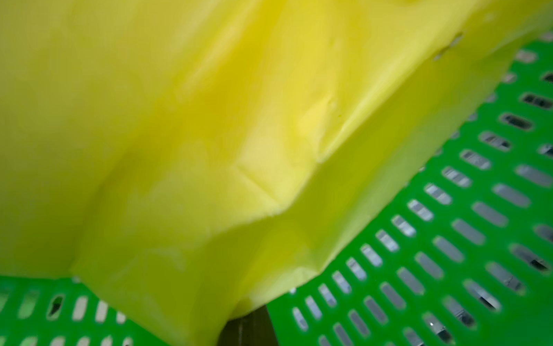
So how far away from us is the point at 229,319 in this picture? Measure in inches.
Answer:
3.0 inches
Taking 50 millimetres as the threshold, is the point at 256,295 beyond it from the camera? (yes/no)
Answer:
yes
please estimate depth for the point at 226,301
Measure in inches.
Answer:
3.9 inches
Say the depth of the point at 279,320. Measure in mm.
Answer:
144 millimetres
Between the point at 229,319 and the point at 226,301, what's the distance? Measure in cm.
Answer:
2.6 centimetres
